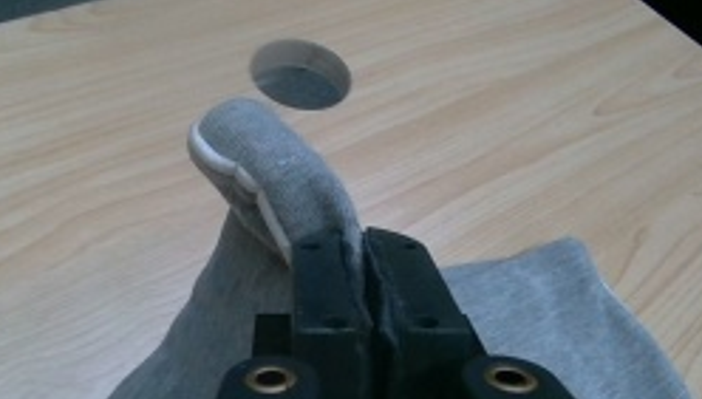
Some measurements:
Relative to the camera, the surface at (692, 304) sits at a depth of 10.8 in.
The z-distance from the camera to the surface at (593, 335) is 9.8 in.
The extra depth of the surface at (683, 275) over the surface at (108, 258) is 2.6 in.
The surface at (100, 261) lies at roughly 8.5 in from the camera.
Between the surface at (38, 69) and the surface at (426, 108), the one that comes first in depth is the surface at (38, 69).
The vector from the surface at (692, 304) to the surface at (38, 69) has a length of 11.9 in.
